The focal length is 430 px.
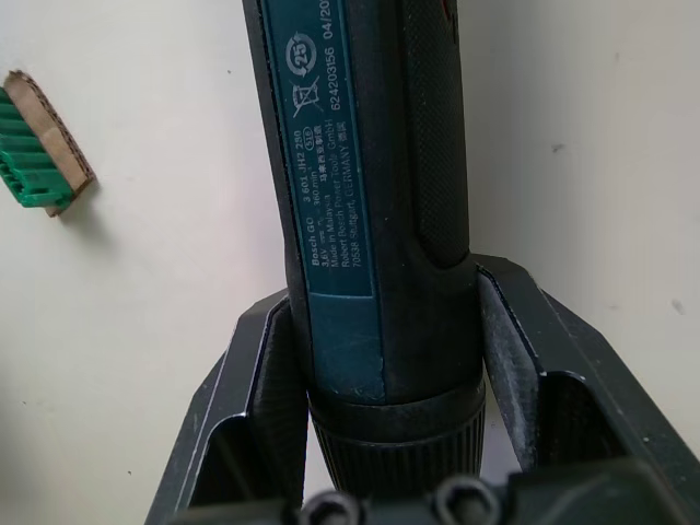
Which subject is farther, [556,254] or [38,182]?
[38,182]

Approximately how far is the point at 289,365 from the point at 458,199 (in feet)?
0.138

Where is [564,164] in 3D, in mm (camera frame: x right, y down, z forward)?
(47, -21, 94)

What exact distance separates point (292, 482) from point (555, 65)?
97 mm

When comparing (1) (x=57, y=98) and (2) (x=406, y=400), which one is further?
(1) (x=57, y=98)

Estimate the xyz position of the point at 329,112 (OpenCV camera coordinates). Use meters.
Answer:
(-0.003, -0.022, 0.064)

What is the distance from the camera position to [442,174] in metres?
0.068

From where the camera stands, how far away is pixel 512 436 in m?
0.074

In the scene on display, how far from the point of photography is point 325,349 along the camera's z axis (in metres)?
0.075

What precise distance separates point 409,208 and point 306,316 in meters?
0.026

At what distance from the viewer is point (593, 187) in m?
0.094

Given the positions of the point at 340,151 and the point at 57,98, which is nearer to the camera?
the point at 340,151

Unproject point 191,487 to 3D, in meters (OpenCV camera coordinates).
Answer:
(-0.021, 0.030, 0.055)

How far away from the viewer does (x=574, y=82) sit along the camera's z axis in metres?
0.089

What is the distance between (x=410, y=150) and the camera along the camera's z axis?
0.065m

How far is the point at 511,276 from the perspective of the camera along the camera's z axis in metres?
0.077

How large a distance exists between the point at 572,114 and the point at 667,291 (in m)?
0.047

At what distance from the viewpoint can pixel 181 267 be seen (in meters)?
0.128

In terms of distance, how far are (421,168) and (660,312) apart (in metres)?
0.075

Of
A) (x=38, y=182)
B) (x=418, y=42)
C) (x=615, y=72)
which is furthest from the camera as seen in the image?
(x=38, y=182)

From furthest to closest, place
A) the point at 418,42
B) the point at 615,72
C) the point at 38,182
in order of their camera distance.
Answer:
1. the point at 38,182
2. the point at 615,72
3. the point at 418,42

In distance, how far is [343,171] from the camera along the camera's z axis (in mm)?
65

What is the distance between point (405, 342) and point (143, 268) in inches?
3.78
